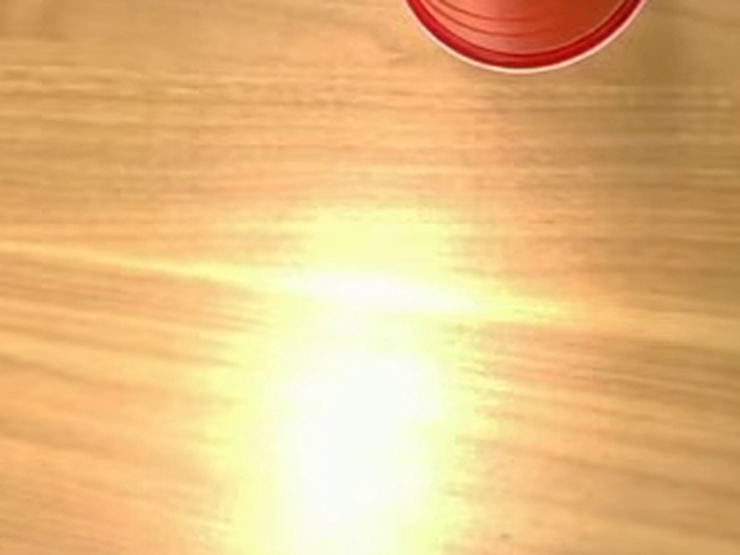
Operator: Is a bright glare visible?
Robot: yes
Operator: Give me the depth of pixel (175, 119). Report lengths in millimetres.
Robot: Roughly 362 mm.
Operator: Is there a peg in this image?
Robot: no
